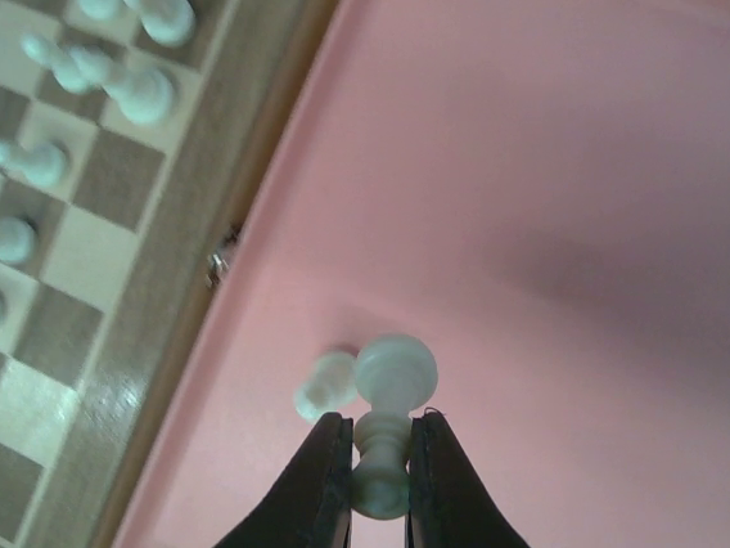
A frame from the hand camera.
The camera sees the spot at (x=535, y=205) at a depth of 0.18 m.
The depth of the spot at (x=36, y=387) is 0.19 m.
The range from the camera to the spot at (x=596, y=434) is 0.17 m.
